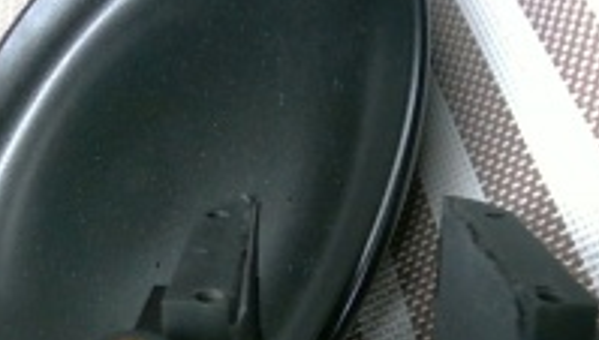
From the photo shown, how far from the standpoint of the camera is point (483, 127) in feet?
0.456

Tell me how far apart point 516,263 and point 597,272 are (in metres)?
0.043

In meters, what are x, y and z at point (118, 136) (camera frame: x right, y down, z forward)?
(-0.060, -0.011, 0.218)

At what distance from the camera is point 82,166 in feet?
0.733

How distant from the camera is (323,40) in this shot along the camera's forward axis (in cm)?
16.6

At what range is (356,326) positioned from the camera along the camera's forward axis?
0.137 m

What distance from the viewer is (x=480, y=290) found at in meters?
0.082

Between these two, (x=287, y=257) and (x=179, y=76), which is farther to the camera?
(x=179, y=76)

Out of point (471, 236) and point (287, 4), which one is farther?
point (287, 4)

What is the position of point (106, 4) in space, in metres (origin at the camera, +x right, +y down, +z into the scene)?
(-0.072, -0.062, 0.246)

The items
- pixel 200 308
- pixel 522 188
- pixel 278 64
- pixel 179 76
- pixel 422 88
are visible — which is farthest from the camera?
pixel 179 76

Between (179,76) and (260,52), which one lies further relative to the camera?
(179,76)

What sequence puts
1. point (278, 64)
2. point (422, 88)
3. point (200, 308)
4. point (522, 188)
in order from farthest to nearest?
point (278, 64) → point (522, 188) → point (422, 88) → point (200, 308)

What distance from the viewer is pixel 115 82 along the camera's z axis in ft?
0.761

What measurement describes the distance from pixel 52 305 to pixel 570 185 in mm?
155

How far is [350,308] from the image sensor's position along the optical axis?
0.093 meters

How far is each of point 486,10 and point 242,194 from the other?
0.074m

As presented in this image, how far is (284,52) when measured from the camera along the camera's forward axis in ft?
0.582

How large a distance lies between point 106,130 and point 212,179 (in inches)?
2.45

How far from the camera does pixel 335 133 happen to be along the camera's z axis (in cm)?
14.7

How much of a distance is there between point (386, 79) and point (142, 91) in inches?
4.70

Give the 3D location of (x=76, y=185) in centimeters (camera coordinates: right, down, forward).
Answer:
(-7.6, 0.5, 22.1)
